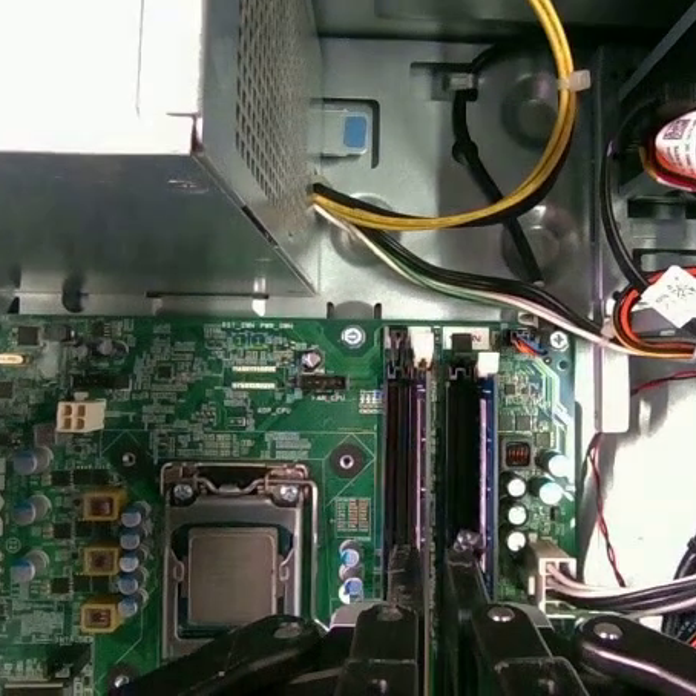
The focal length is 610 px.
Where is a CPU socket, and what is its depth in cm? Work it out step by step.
Pixel: (239, 520)
Opposite edges: (164, 560), (315, 560)
Apparent size = 315 − 164 = 151 px
Real size ≈ 5.0 cm
Depth = focal length × real size ÷ apparent size = 610 × 5.0 ÷ 151 = 20.2 cm
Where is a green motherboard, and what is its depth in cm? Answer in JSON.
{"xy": [120, 474], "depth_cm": 20.9}
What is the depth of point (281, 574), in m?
0.20
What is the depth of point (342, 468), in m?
0.21
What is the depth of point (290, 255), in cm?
15.3
